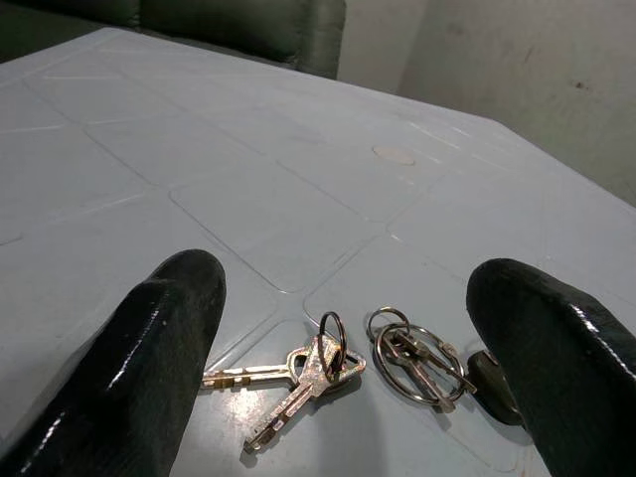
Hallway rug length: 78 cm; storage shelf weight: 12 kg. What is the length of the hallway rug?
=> The hallway rug is 78 cm long.
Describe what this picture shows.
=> Two dark gripper fingers reach over a pale table with two bunches of keys on rings lying between them, and a dark green seat and a plain wall are in the background.
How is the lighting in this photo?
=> The lighting is rather dim, with a bright glint on some of the metal.
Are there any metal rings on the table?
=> Yes, there are.
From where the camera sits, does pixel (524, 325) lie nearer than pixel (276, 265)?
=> Yes.
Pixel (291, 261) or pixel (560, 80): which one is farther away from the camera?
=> pixel (560, 80)
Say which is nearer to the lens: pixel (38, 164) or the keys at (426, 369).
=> keys at (426, 369)
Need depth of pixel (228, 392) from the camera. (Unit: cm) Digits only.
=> 13.8
